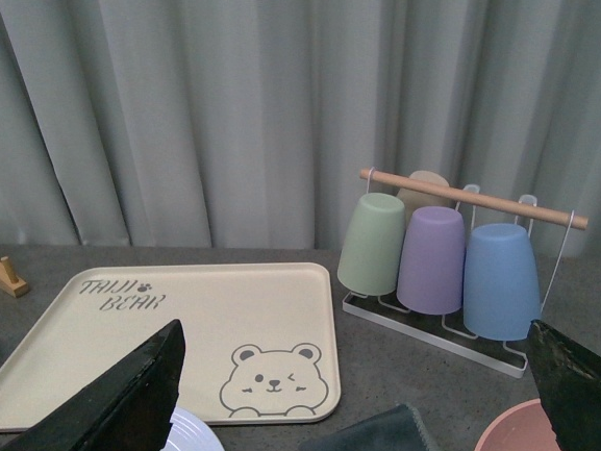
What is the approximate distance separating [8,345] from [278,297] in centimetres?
34.6

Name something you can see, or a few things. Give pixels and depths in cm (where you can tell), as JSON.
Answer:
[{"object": "cup rack", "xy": [437, 340], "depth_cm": 49.4}, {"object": "pink bowl", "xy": [516, 446]}]

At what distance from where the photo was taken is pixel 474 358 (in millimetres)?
475

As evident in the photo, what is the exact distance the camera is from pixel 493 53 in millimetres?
584

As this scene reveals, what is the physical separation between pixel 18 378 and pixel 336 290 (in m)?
0.405

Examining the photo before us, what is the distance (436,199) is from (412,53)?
0.762 feet

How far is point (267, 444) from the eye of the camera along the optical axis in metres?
0.391

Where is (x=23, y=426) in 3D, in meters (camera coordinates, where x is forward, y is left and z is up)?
(0.420, 0.281, -0.204)

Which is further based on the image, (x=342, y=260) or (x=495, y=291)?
(x=342, y=260)

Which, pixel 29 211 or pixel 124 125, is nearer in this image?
pixel 124 125

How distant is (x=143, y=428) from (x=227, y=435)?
1.197 feet

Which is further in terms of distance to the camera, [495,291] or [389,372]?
[389,372]

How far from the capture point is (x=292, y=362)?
0.480m

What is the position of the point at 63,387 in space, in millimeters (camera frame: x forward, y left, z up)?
(463, 265, -182)

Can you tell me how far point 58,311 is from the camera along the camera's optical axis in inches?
22.66

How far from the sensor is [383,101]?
0.591 meters

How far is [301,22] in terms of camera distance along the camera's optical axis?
0.547 m

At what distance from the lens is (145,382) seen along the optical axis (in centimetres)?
8.0
